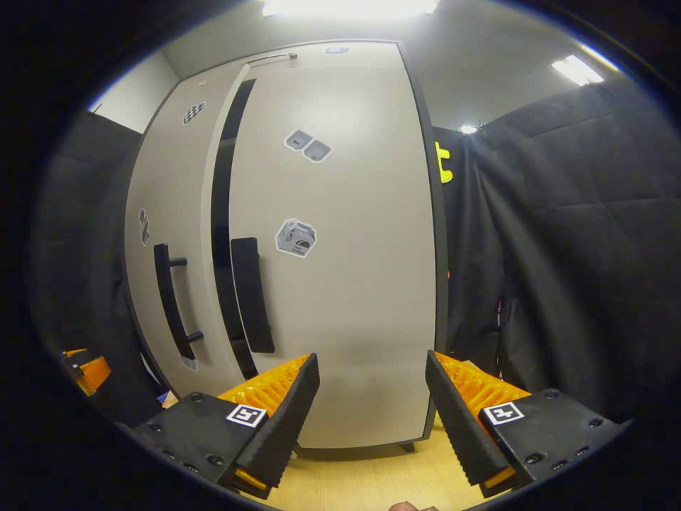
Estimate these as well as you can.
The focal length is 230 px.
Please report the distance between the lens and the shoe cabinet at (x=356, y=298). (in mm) 256 millimeters from the camera.
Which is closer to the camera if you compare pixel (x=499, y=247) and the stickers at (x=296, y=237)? The stickers at (x=296, y=237) is closest.
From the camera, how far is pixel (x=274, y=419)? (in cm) The depth is 6.8 centimeters.
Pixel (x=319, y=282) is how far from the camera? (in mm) Its depth is about 250 millimeters.
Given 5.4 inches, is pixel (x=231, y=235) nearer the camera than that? no
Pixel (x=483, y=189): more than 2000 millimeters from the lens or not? no
